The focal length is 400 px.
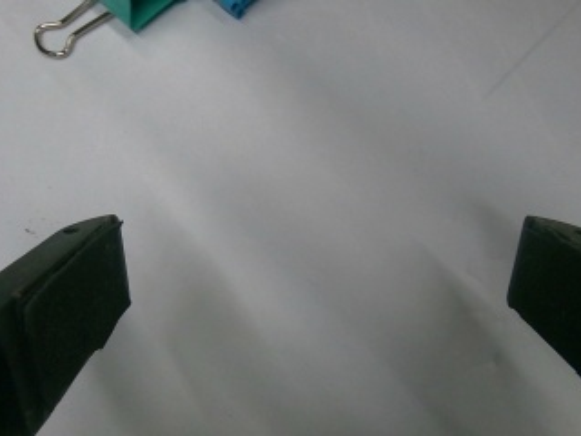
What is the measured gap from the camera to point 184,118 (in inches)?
5.09

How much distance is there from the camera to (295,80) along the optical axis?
13.4 centimetres

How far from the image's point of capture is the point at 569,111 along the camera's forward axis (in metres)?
0.127

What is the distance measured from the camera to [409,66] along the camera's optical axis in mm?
135

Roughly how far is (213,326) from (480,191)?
0.087 metres

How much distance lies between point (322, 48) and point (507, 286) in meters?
0.097

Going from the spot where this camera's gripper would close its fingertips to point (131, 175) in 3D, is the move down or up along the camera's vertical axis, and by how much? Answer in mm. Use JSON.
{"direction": "up", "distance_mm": 20}

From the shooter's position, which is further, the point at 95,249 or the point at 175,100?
the point at 175,100

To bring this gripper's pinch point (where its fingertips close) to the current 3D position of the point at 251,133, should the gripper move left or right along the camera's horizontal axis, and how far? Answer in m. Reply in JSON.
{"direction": "left", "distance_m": 0.020}

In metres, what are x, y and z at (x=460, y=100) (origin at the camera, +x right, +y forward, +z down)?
(0.056, 0.130, -0.038)

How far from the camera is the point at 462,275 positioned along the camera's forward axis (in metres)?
0.110

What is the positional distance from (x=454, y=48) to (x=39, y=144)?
0.144 meters

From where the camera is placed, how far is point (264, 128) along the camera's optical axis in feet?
0.418

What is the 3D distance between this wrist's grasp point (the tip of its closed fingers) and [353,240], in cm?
1.1

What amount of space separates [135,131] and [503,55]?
12.7cm

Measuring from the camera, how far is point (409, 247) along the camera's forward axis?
0.113 m

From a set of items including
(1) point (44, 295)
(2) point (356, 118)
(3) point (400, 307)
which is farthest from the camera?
(2) point (356, 118)

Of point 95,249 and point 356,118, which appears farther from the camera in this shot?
point 356,118

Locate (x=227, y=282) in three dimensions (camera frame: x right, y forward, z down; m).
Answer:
(-0.018, 0.111, 0.018)

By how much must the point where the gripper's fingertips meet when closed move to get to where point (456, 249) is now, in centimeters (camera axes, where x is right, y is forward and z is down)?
(4.0, 0.0, 0.3)

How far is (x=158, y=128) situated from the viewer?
0.128 meters

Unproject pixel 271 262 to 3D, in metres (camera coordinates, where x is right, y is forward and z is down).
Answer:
(-0.005, 0.113, 0.013)

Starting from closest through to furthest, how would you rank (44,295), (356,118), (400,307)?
1. (44,295)
2. (400,307)
3. (356,118)

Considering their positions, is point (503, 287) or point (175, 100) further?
point (175, 100)

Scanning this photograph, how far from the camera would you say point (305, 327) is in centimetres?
10.6

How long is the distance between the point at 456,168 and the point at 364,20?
2.52 inches

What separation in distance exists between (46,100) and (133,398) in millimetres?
102
